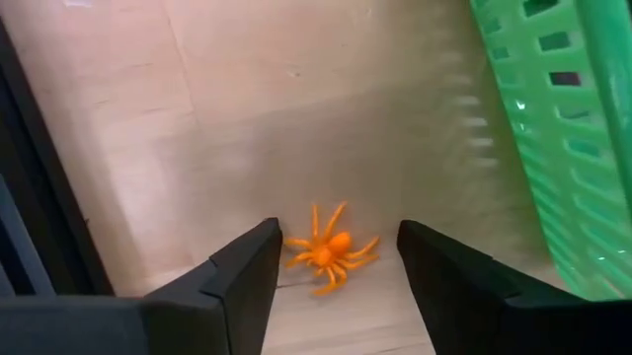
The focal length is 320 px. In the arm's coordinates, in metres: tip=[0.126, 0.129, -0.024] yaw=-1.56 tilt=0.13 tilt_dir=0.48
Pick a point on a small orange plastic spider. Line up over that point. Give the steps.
Small orange plastic spider: at (329, 250)
Where the gripper would land: (347, 235)
Error right in the picture ≈ -0.006 m
Error up in the picture ≈ -0.001 m
Picture right, in the arm's axes = (cos(yaw), sin(yaw)) = (cos(-1.56), sin(-1.56)) = (0.011, -1.000)
Picture up, in the arm's axes = (-sin(yaw), cos(yaw)) = (1.000, 0.011)
Move = error right * picture right + error up * picture up = -0.006 * (0.011, -1.000) + (-0.001) * (1.000, 0.011) = (-0.001, 0.006) m
Goal = tip + move = (0.126, 0.129) + (-0.001, 0.006) = (0.125, 0.135) m
Distance to move = sqrt((-0.001)^2 + 0.006^2) = 0.006 m
Lined up before the move (within 0.02 m)? 0.006 < 0.02, so yes
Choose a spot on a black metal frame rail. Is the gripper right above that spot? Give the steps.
Black metal frame rail: at (44, 187)
Where the gripper would land: (347, 235)
Error right in the picture ≈ -0.093 m
Error up in the picture ≈ 0.020 m
Picture right, in the arm's axes = (cos(yaw), sin(yaw)) = (cos(-1.56), sin(-1.56)) = (0.011, -1.000)
Picture up, in the arm's axes = (-sin(yaw), cos(yaw)) = (1.000, 0.011)
Move = error right * picture right + error up * picture up = -0.093 * (0.011, -1.000) + 0.020 * (1.000, 0.011) = (0.019, 0.093) m
Goal = tip + move = (0.126, 0.129) + (0.019, 0.093) = (0.145, 0.222) m
Distance to move = sqrt(0.019^2 + 0.093^2) = 0.095 m
Lined up (within 0.02 m)? 0.095 >= 0.02, so no
